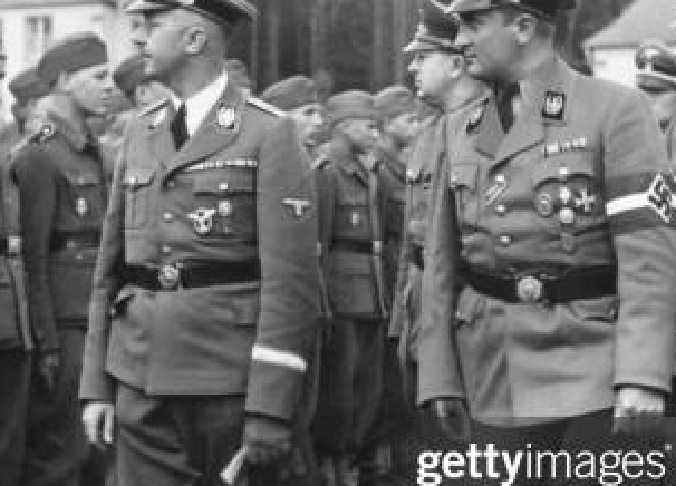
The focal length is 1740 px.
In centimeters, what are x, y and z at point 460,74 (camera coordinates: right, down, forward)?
(57, -78, 815)

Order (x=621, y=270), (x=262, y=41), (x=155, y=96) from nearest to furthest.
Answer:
(x=621, y=270)
(x=155, y=96)
(x=262, y=41)

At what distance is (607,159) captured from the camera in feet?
17.5

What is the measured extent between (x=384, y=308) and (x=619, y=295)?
551 centimetres

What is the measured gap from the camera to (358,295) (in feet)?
34.7

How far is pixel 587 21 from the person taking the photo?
63812mm

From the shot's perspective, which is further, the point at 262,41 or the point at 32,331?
the point at 262,41

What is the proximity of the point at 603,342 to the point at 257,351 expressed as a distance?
3.76 feet

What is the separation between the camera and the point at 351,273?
10.6m

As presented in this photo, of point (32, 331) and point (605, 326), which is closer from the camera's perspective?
point (605, 326)

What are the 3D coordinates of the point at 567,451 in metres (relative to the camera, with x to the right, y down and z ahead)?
(0.71, 0.65, 5.38)

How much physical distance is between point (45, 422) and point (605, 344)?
360 centimetres

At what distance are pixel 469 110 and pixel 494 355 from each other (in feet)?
2.76

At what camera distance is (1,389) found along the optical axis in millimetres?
7604

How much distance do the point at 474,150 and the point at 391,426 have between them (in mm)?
6233

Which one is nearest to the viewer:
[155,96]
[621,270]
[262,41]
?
[621,270]

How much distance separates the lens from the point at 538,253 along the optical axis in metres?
5.38

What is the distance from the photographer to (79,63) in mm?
8340

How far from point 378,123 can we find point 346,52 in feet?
99.5

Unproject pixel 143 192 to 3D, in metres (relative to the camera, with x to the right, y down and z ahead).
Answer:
(-0.66, -0.17, 5.94)

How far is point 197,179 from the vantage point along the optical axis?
5.85 meters

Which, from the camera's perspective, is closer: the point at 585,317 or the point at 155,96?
the point at 585,317

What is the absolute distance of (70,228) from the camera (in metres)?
8.15
